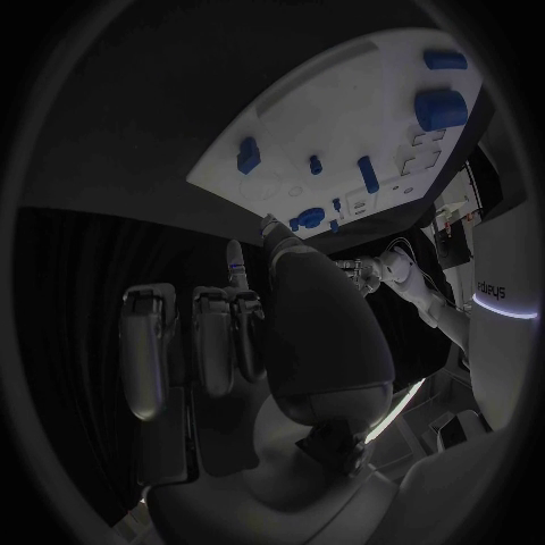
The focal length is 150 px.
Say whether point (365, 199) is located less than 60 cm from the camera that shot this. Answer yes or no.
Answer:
yes
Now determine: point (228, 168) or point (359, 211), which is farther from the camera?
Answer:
Looks like point (359, 211).
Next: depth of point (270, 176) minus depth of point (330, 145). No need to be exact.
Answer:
About 6 cm further away.
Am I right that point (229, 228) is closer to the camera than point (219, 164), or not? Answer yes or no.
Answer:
no
